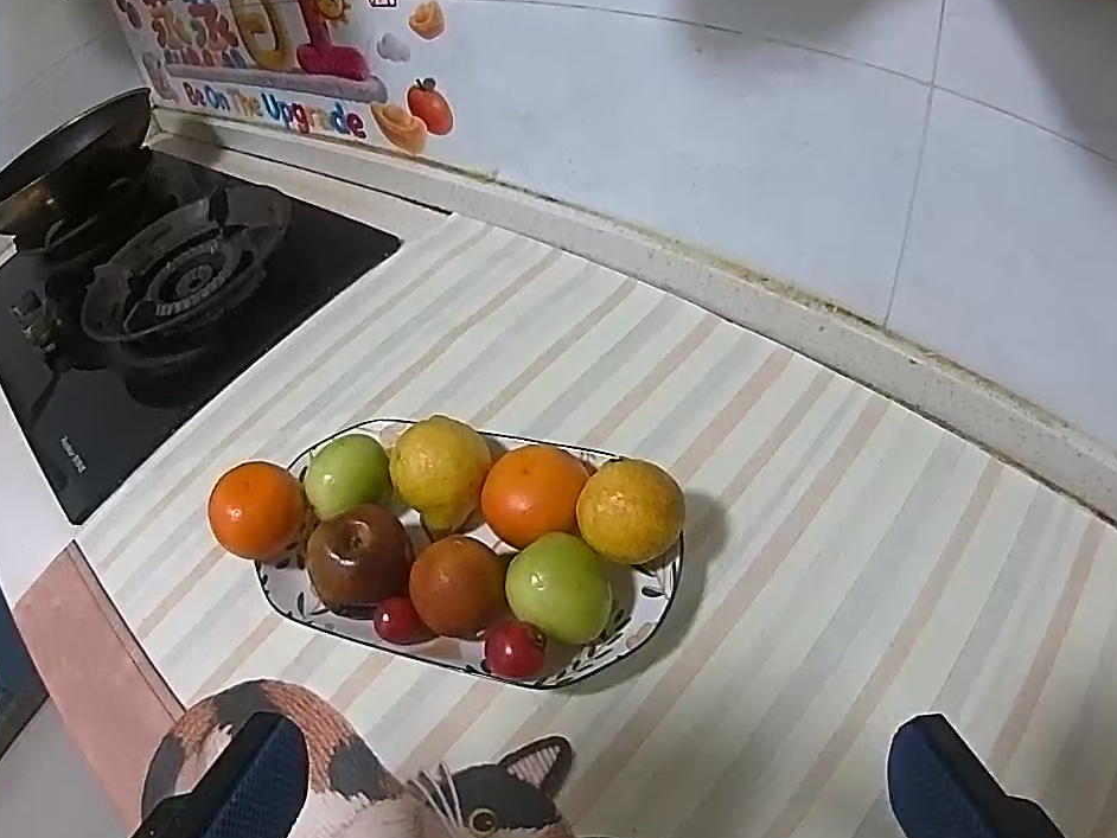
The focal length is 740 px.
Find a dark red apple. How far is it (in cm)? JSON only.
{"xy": [361, 554], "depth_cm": 39.2}
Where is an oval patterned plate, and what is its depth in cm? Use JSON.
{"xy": [645, 619], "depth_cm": 39.8}
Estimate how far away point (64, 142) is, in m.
0.79
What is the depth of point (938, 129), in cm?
33.4
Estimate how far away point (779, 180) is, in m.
0.44
